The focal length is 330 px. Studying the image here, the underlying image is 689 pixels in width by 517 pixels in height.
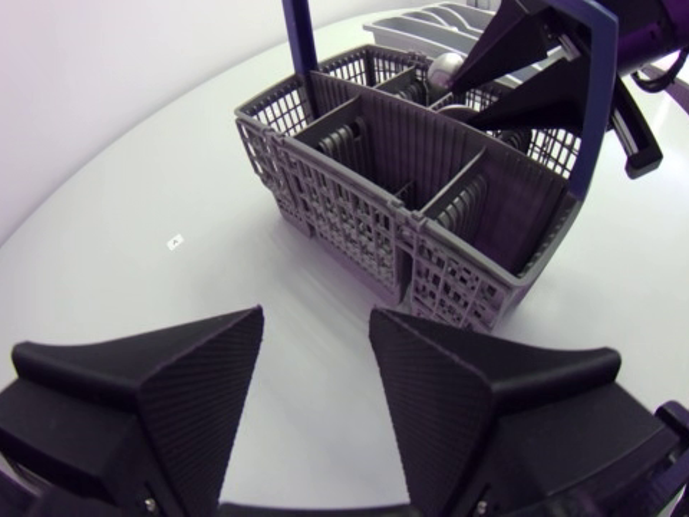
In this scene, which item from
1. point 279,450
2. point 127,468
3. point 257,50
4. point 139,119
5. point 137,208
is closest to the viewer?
point 127,468

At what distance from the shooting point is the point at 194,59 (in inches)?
20.11

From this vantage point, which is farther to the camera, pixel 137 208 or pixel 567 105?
pixel 137 208

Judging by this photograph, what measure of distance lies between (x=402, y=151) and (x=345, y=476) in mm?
225

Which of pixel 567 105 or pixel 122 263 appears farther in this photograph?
pixel 122 263

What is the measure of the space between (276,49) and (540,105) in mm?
640

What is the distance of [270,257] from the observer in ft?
0.920

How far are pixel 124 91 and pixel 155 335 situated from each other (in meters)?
0.622

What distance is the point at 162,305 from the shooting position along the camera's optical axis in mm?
264

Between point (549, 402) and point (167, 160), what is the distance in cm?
48.6

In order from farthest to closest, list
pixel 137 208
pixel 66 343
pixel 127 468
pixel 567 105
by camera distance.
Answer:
pixel 137 208
pixel 66 343
pixel 567 105
pixel 127 468

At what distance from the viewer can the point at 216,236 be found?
303 mm

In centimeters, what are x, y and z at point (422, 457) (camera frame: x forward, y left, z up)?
(6.7, -2.0, -4.9)

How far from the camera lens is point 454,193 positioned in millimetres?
169

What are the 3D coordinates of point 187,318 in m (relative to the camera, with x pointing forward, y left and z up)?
(0.254, 0.134, -0.054)

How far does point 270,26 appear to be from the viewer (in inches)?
22.71

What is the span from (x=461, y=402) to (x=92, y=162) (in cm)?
65.7

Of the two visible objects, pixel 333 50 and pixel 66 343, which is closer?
pixel 66 343

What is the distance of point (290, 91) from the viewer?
234 mm

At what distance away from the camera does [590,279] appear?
8.77 inches

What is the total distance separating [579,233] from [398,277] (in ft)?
0.651

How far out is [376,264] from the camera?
21.1 centimetres

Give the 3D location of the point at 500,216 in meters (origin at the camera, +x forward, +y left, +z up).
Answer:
(0.194, -0.102, 0.026)
